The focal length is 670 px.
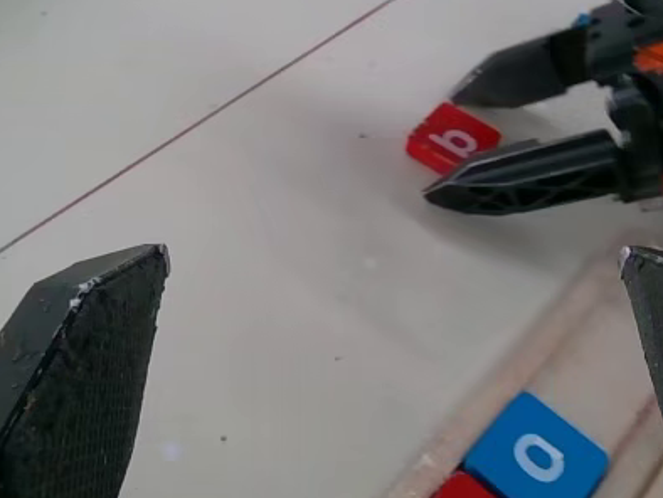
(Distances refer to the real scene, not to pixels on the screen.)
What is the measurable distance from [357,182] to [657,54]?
0.114m

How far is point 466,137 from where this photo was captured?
27.4cm

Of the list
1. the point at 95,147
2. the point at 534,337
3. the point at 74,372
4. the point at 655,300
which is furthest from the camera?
the point at 95,147

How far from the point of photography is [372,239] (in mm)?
243

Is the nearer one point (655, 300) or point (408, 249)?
point (655, 300)

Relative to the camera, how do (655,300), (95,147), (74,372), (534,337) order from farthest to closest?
(95,147) → (534,337) → (655,300) → (74,372)

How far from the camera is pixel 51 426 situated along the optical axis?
0.214 feet

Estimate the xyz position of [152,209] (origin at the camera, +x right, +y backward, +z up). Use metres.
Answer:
(-0.066, -0.247, 0.015)

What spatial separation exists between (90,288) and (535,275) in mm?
188

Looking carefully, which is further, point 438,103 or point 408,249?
point 438,103

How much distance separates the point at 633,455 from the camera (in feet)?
0.641

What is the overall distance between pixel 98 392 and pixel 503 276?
182 millimetres

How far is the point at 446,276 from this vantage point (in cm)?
23.6

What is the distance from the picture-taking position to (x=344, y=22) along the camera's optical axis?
12.53 inches

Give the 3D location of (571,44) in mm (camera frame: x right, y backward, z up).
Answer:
(95, -261, 82)

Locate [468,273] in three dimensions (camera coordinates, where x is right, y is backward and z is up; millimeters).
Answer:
(48, -236, -9)

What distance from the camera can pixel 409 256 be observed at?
0.240m

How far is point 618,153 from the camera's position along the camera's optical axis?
0.219 meters

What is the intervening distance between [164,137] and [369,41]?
109mm

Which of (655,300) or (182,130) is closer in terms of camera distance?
(655,300)

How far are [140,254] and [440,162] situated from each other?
190 millimetres

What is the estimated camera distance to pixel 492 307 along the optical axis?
228mm

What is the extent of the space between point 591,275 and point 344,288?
0.087 meters
